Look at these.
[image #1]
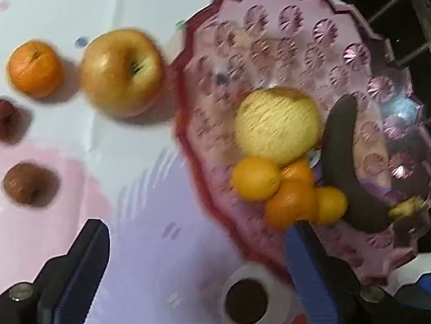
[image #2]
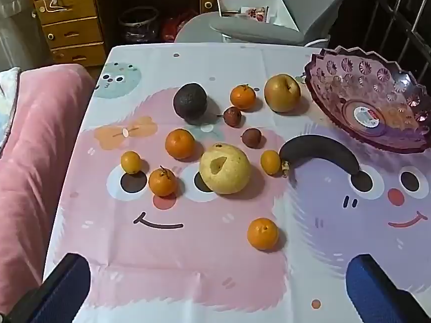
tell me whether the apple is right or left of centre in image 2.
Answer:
Right.
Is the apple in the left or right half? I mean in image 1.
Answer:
Left.
